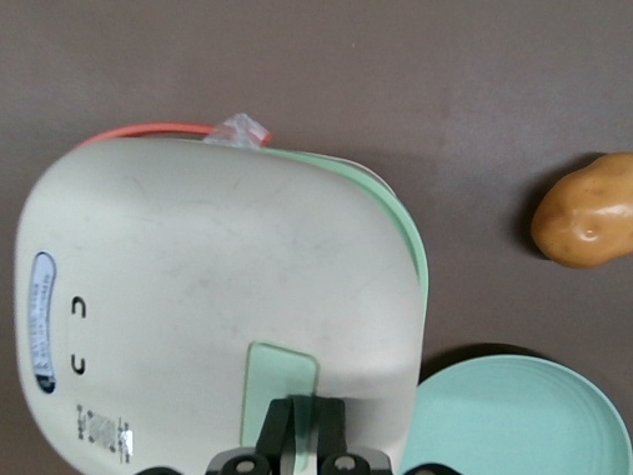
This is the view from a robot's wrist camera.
Does this frame include the pale green button? Answer yes or no.
Yes
Guess how far the spot at column 618, row 245 is from the lens.
Approx. 303 mm
Give me the direct distance from the spot at column 629, row 440 to the spot at column 442, row 213.
Approx. 228 mm
